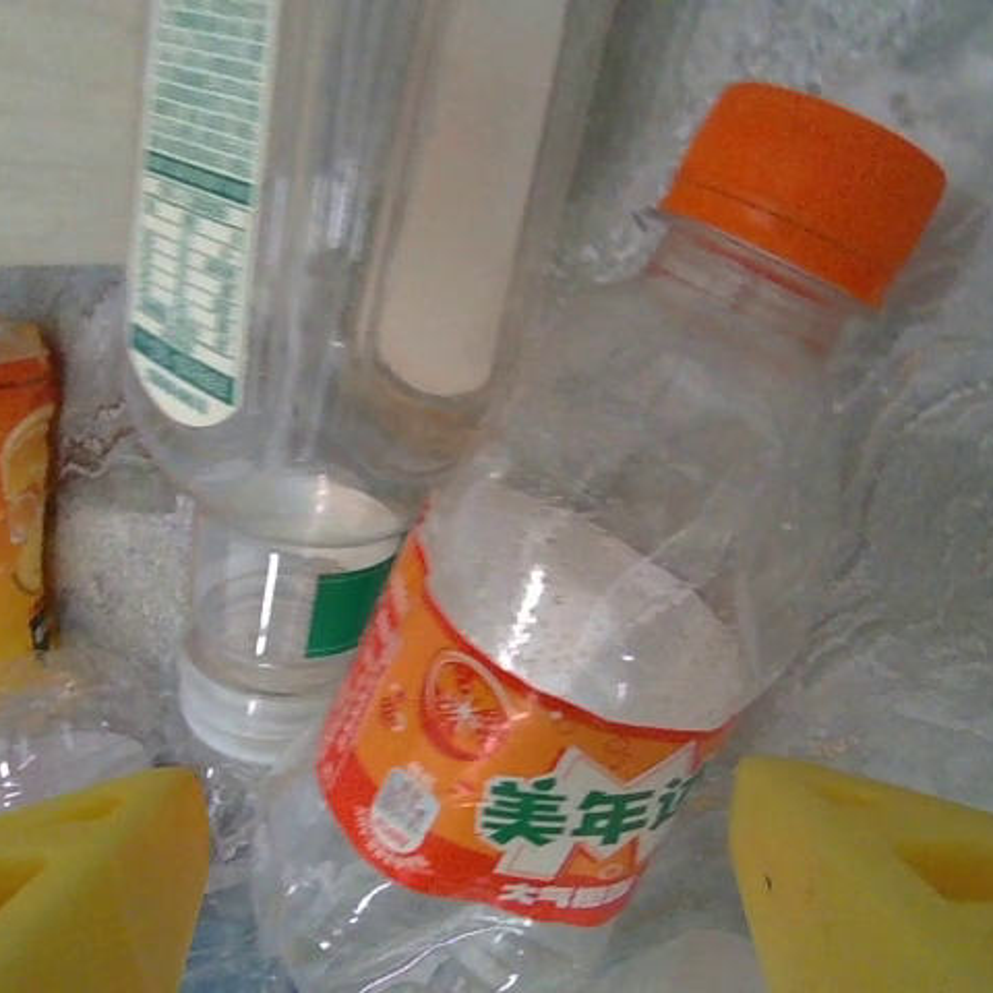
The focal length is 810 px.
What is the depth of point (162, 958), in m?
0.082
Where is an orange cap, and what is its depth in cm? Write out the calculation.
Pixel: (799, 176)
Edges: (698, 134), (920, 236)
Size in pixels = √((920 − 698)² + (236 − 134)²) = 244 px
Physical size ≈ 2.9 cm
Depth = focal length × physical size ÷ size in pixels = 810 × 2.9 ÷ 244 = 9.6 cm
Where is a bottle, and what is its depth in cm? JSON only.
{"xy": [596, 594], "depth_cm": 9.7}
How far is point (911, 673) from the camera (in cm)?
12.0
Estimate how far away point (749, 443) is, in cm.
9.9
